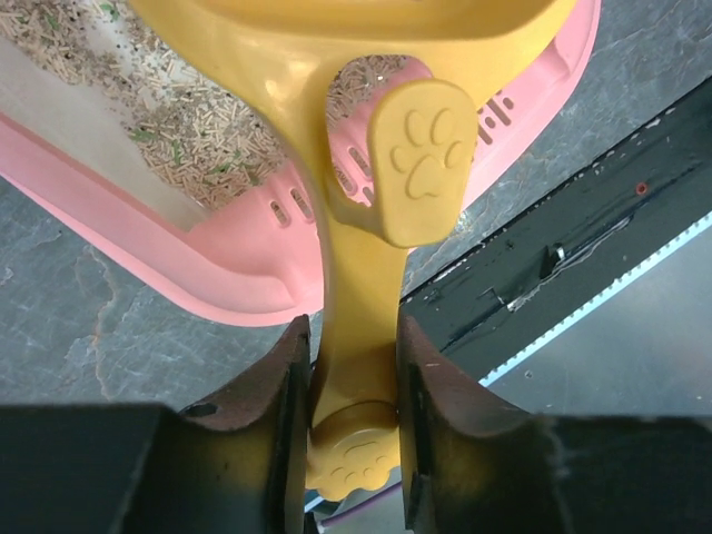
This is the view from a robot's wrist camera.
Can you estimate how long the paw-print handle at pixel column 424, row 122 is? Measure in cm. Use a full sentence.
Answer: The real-world length of the paw-print handle at pixel column 424, row 122 comes to approximately 3.1 cm.
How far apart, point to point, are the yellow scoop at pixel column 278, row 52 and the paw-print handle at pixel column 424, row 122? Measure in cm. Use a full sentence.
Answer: The direct distance between the yellow scoop at pixel column 278, row 52 and the paw-print handle at pixel column 424, row 122 works out to 2.9 cm.
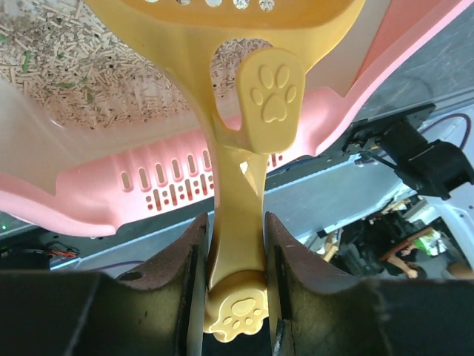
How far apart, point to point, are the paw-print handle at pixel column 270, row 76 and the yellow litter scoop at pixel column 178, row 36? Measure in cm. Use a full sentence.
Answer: The direct distance between the paw-print handle at pixel column 270, row 76 and the yellow litter scoop at pixel column 178, row 36 works out to 3.0 cm.
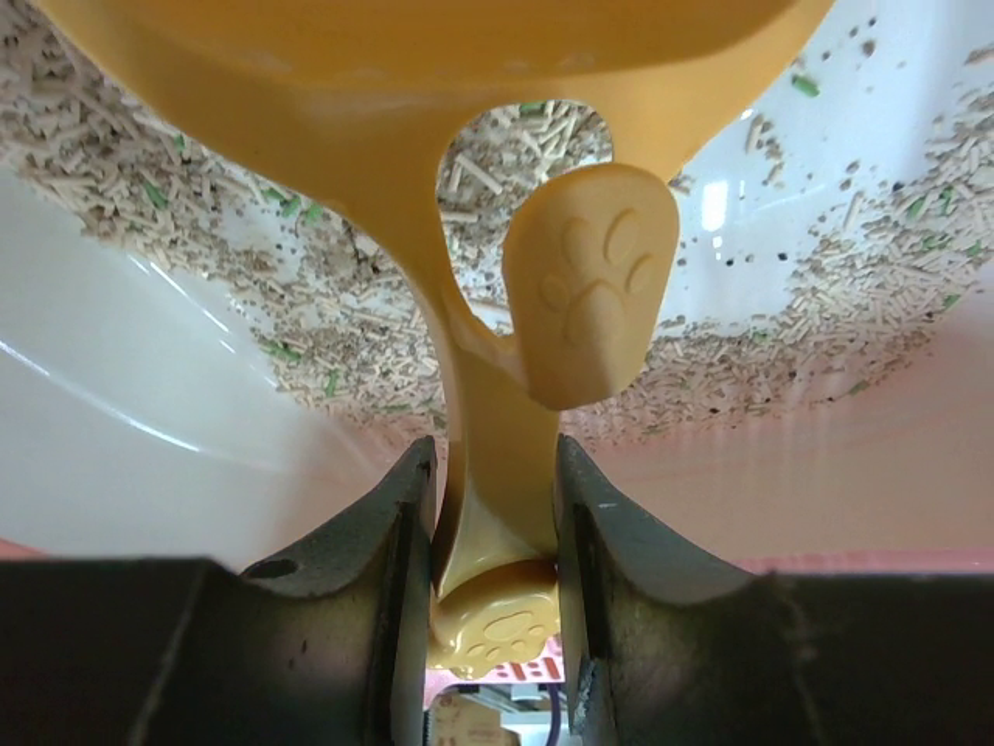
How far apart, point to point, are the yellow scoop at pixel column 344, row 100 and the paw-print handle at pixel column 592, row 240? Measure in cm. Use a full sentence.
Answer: The direct distance between the yellow scoop at pixel column 344, row 100 and the paw-print handle at pixel column 592, row 240 works out to 3.5 cm.
